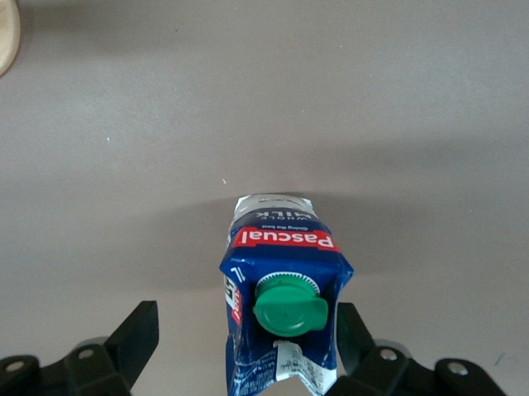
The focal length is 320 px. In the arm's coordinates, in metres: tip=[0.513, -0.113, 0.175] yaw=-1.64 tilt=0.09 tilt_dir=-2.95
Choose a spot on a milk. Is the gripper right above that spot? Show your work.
Milk: pixel (281, 306)
Going straight down, the gripper lands at: (247, 322)
Offset right in the picture ≈ 0.017 m
Offset up in the picture ≈ 0.014 m
Picture right, in the arm's axes = (cos(yaw), sin(yaw)) = (cos(-1.64), sin(-1.64)) = (-0.069, -0.998)
Picture up, in the arm's axes = (-sin(yaw), cos(yaw)) = (0.998, -0.069)
Move = offset right * picture right + offset up * picture up = 0.017 * (-0.069, -0.998) + 0.014 * (0.998, -0.069) = (0.013, -0.018) m
Goal = tip + move = (0.513, -0.113) + (0.013, -0.018) = (0.526, -0.131) m
Distance to move = sqrt(0.013^2 + (-0.018)^2) = 0.022 m
Lined up (within 0.02 m)? 0.022 >= 0.02, so no
